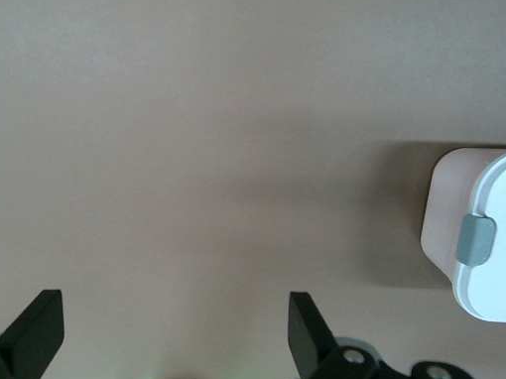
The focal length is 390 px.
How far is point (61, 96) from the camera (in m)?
0.599
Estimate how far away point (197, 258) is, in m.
0.661
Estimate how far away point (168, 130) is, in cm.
61.0
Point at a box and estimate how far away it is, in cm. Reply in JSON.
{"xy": [474, 233], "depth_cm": 47.4}
